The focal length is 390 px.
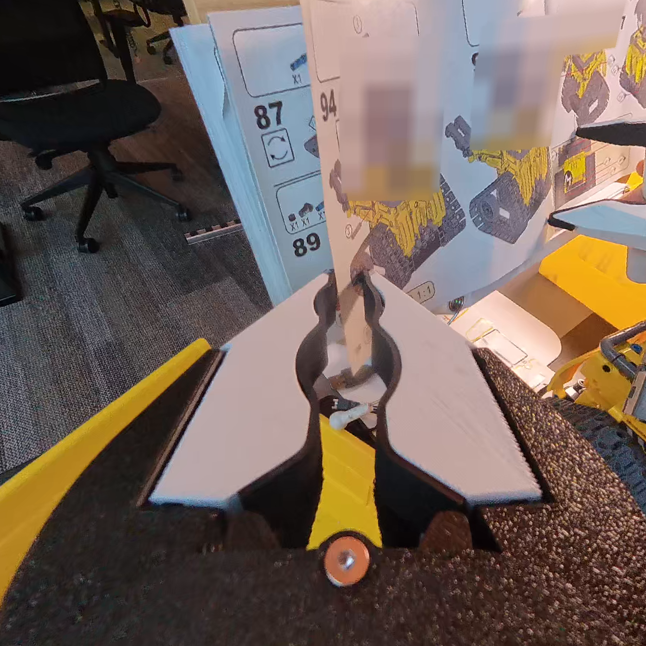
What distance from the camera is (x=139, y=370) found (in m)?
1.226

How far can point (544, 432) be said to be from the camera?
0.236 ft

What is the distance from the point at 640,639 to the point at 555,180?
0.247 metres

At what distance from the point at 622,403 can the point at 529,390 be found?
198mm

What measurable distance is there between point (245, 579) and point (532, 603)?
36mm

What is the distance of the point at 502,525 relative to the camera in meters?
0.058

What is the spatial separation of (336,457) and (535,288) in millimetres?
339

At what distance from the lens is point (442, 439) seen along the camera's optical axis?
72 millimetres

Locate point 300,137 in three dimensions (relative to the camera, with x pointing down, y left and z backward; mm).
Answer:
(-68, 7, -142)

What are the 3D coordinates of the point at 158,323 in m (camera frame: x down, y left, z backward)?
(0.003, 0.541, -1.359)

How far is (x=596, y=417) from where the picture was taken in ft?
0.802

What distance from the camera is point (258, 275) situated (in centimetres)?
151.8

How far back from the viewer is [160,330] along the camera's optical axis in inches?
52.69

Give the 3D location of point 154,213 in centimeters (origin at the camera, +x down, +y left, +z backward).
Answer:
(-49.2, 74.3, -181.5)

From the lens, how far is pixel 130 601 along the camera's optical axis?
51 millimetres

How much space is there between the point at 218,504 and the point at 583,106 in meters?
0.293

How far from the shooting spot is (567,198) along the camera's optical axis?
9.47 inches
